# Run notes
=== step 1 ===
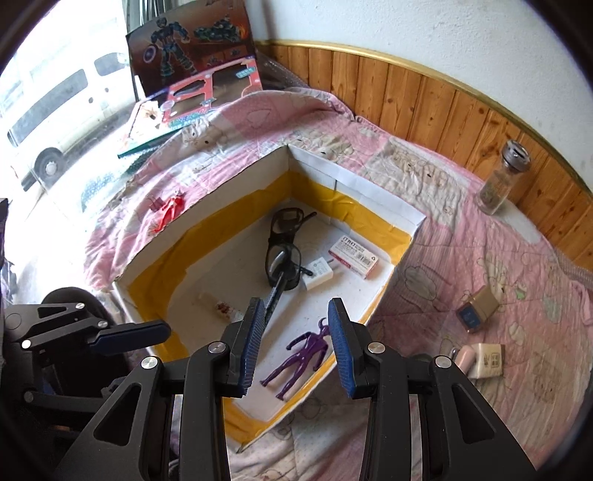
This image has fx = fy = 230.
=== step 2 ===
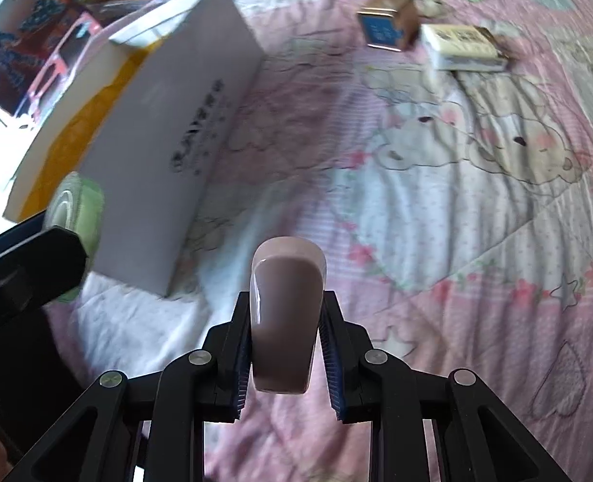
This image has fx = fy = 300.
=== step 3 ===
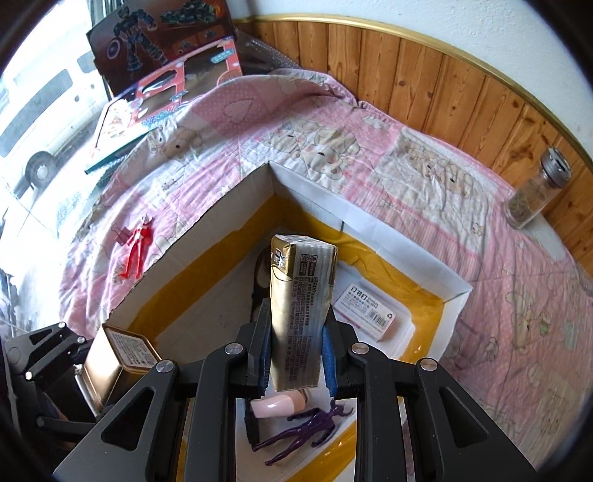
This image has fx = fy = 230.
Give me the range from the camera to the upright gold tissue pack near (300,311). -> 3.6 inches
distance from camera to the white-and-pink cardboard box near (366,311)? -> 9.6 inches
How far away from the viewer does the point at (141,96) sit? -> 17.3 inches
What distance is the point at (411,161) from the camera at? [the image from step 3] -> 14.8 inches
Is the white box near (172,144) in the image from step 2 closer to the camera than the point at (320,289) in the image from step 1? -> yes
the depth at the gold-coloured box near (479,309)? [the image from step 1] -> 9.4 inches
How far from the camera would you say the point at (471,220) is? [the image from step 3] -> 12.2 inches
